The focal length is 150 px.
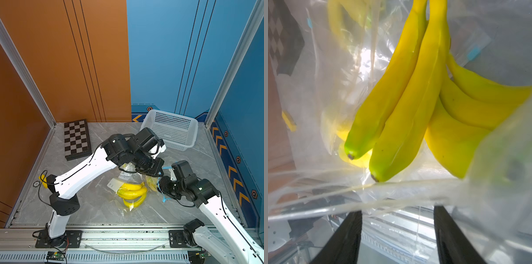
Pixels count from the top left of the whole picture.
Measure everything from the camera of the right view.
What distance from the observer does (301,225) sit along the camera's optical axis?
430mm

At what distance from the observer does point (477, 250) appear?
240 millimetres

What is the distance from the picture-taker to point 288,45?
1.361 ft

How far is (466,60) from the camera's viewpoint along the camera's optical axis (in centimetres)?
19.8

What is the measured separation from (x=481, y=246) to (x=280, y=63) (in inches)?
26.34

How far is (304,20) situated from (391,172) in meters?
0.512

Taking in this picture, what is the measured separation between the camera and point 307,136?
53.2 cm

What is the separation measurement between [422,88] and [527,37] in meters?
0.142

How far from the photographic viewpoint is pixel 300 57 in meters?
0.456

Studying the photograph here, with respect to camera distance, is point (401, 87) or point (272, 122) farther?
point (272, 122)

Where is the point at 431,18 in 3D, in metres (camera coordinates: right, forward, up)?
(0.028, 0.131, 0.095)

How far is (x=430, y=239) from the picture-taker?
0.293 m

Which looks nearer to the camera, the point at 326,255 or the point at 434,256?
the point at 326,255

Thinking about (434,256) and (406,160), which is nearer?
(406,160)

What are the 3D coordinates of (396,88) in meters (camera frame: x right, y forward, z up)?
(-0.003, 0.129, 0.035)

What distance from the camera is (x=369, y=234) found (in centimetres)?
40.8

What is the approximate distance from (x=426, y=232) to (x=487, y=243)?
0.108 m

